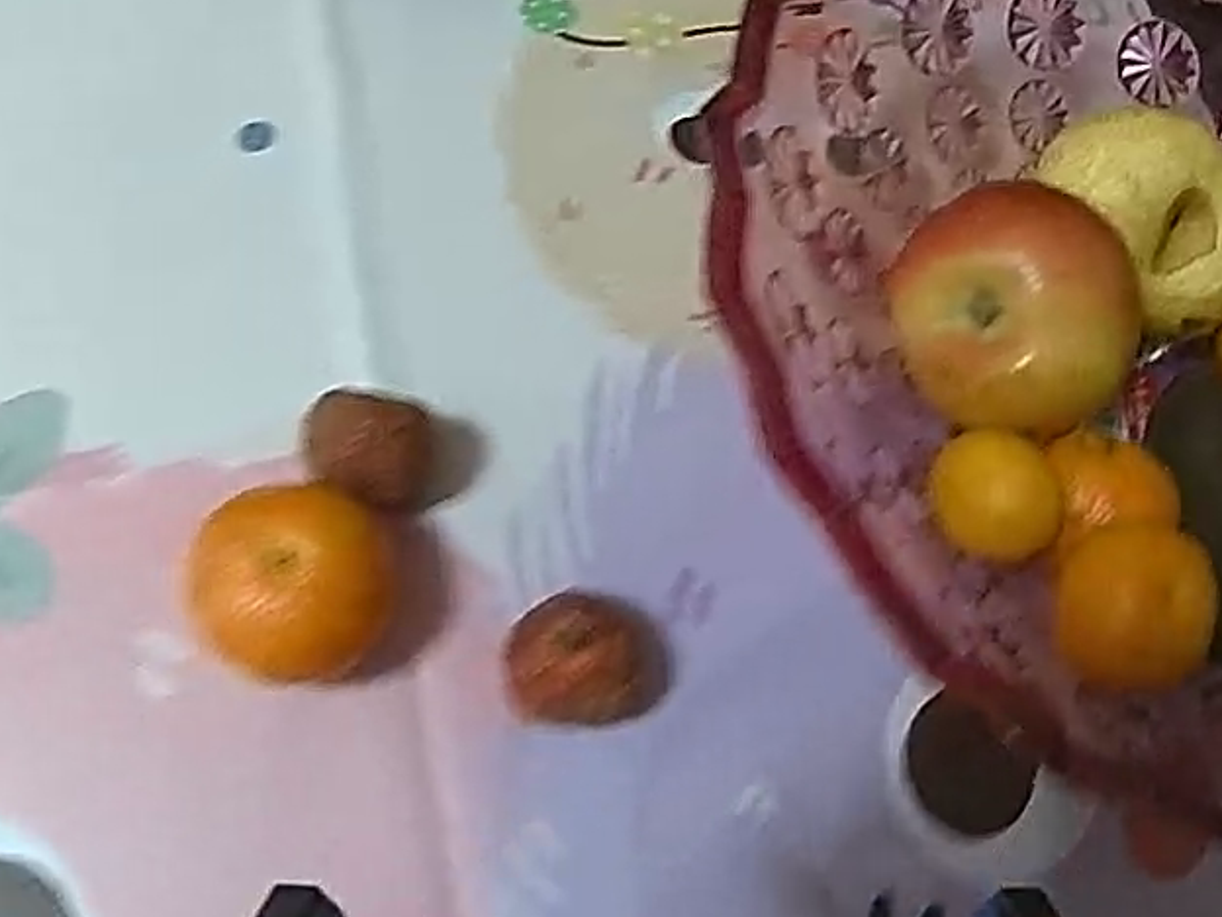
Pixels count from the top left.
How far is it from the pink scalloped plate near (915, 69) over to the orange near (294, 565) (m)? ~0.223 metres
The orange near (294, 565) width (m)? ~0.046 metres
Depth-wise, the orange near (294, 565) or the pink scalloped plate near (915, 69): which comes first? the orange
